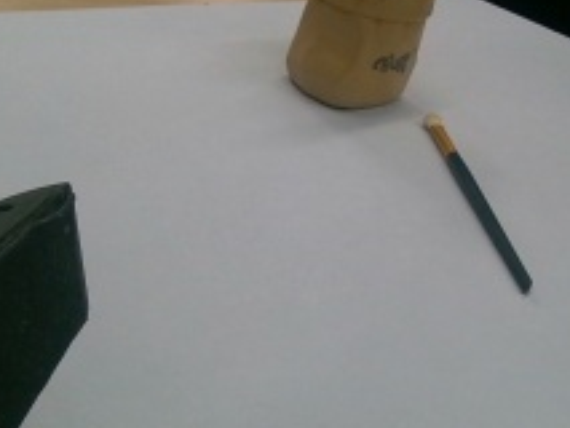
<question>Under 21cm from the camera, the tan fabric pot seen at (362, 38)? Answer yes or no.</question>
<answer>No</answer>
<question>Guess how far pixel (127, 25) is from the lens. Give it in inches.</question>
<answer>~16.1in</answer>
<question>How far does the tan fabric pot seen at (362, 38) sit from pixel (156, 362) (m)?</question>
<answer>~0.228m</answer>
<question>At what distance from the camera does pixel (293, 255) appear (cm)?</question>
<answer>~24.0cm</answer>
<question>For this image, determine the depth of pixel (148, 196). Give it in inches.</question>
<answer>~9.9in</answer>
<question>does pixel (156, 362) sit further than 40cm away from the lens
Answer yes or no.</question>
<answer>No</answer>
